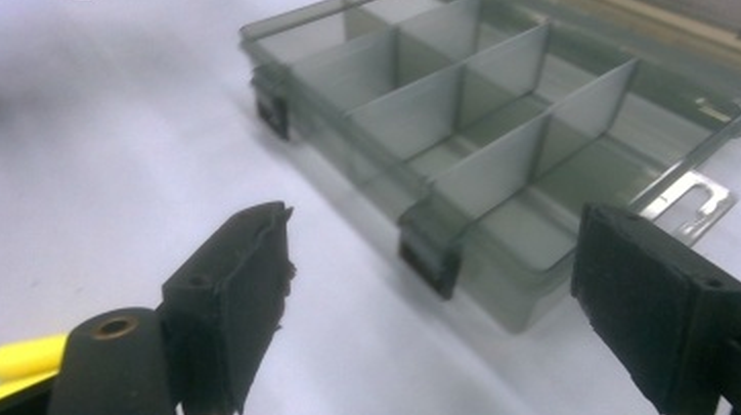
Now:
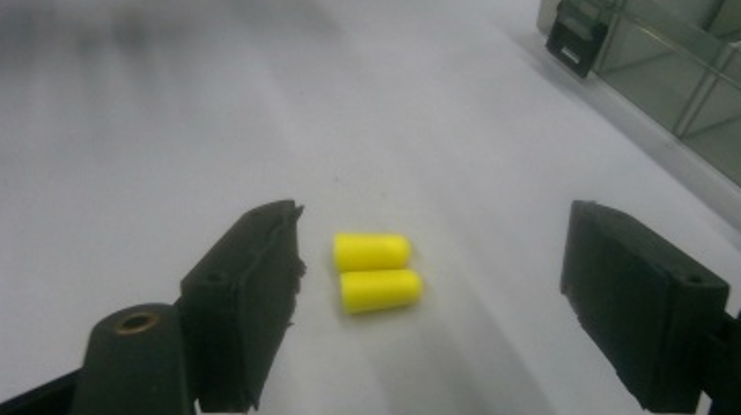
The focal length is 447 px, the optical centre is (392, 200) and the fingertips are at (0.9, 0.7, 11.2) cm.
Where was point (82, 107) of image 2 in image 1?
out of view
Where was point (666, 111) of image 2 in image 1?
[344, 166]
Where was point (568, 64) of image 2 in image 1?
[276, 130]
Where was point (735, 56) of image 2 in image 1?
[349, 125]
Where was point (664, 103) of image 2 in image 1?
[339, 160]
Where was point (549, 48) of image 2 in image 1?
[262, 117]
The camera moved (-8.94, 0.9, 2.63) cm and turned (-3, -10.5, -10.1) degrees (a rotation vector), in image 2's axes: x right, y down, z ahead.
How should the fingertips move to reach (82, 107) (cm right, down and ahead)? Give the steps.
Match in image 1: out of view, so can't triangulate
Depth by eye ≈ 20.8 cm
Right of the camera ≈ -14.6 cm
Down from the camera ≈ -4.4 cm
From the fingertips = (right, down, depth) - fingertips = (-14.6, -4.4, 20.8) - (0.9, 0.7, 11.2) = (-15.5, -5.1, 9.6) cm
Between the fingers? no
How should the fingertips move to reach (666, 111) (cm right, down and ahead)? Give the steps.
Match in image 1: (344, 166)
Lens distortion: small
With the camera's turn undone = (344, 166) rotated by (3, 10.5, 10.1) degrees = (435, 142)
Shift in x = 435 - 666 = -231 px
Pixels from centre = 435 - 392 = 43 px
Depth = (focal length · move right - pixels from centre · move ahead) / shift = (447 · (-8.94) - 43 · 2.63) / (-231) = (-3996.18 - 113.09) / (-231) = -4109.27 / (-231) = 17.8 cm
Right of the camera = (x - centre x) · depth / focal length = (666 - 392) · 17.8 / 447 = 10.9 cm
Down from the camera = (y - centre y) · depth / focal length = (111 - 200) · 17.8 / 447 = -3.5 cm
From the fingertips = (right, down, depth) - fingertips = (10.9, -3.5, 17.8) - (0.9, 0.7, 11.2) = (10.0, -4.2, 6.6) cm
Between the fingers? no
